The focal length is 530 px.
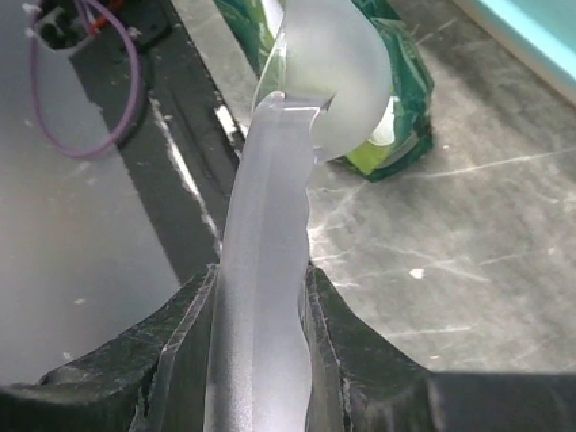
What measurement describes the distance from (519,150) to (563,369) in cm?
17.1

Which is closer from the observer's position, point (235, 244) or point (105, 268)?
point (235, 244)

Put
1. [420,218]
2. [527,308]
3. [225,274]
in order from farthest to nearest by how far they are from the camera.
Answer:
1. [420,218]
2. [527,308]
3. [225,274]

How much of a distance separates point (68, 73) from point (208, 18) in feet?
0.545

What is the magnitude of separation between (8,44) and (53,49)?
6.7 cm

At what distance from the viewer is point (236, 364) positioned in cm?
12.0

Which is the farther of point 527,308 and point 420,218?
point 420,218

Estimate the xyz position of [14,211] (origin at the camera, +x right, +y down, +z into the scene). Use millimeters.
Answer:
(-292, -4, 562)

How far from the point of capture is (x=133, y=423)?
2.39 inches

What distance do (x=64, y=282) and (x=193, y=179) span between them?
0.170 metres

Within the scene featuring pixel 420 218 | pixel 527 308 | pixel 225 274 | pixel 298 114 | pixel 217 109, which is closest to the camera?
pixel 225 274

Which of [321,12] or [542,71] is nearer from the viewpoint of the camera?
[321,12]

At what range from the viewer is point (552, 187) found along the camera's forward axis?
41.9cm

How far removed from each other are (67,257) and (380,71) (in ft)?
1.459

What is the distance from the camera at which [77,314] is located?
52.1 centimetres

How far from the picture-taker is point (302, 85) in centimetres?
17.0

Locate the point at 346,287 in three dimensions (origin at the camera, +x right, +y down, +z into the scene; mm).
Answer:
(49, 61, 453)

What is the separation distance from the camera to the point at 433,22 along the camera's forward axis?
46.6 cm

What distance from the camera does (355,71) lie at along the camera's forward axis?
0.176 meters

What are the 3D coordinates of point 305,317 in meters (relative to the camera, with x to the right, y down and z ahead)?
(0.004, 0.023, 0.119)

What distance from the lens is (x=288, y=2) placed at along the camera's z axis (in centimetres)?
17.2

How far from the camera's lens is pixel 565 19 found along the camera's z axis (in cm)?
32.4

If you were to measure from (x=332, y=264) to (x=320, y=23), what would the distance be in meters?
0.306
